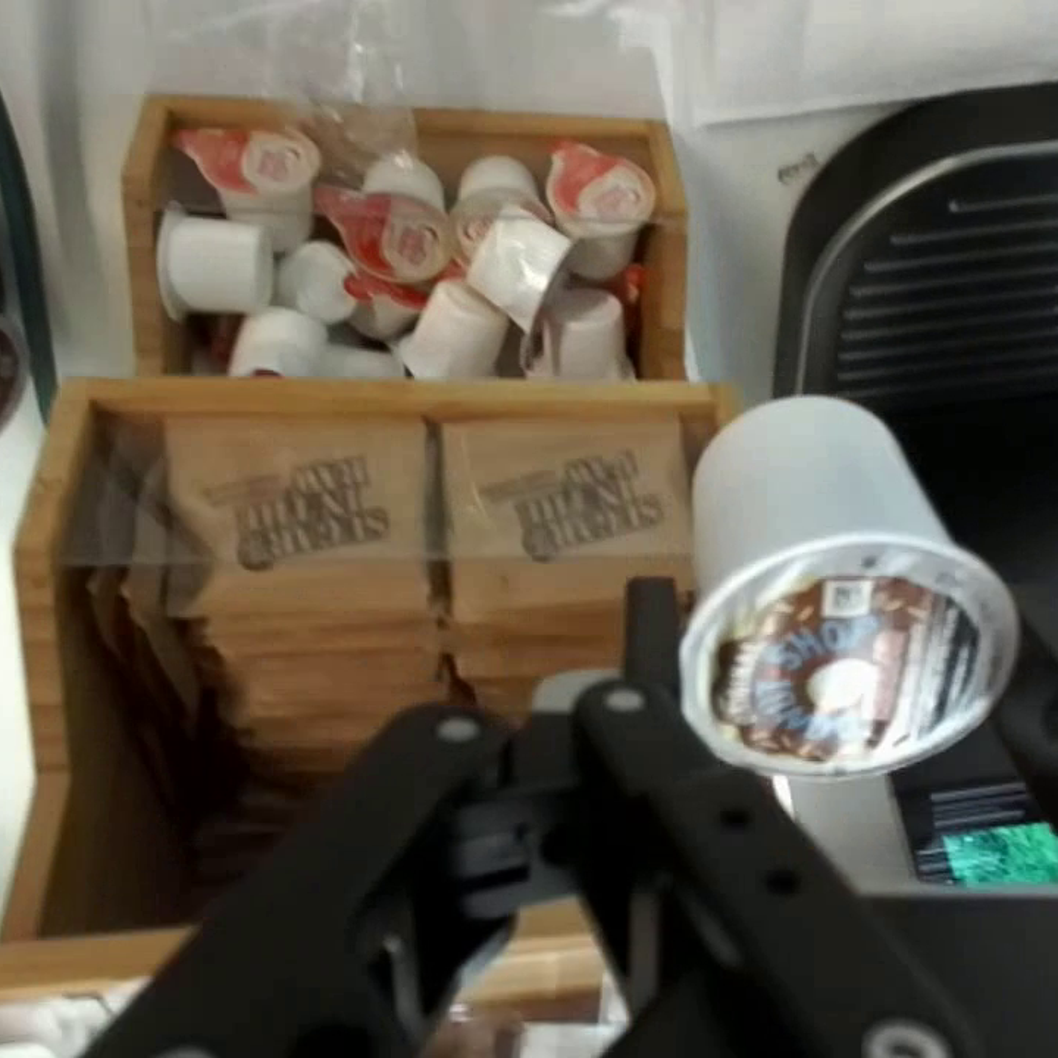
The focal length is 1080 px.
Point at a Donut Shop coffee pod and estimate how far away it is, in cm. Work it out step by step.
Position in the image: (851, 637)
Edges: (698, 578), (1013, 603)
Apparent size = sqrt((1013 - 698)**2 + (603 - 578)**2) = 316 px
Real size ~ 4.4 cm
Distance from the camera = focal length * real size / apparent size = 1080 * 4.4 / 316 = 15.0 cm
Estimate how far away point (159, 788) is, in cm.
28.6
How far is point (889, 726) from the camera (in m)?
0.159
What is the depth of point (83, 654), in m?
0.242
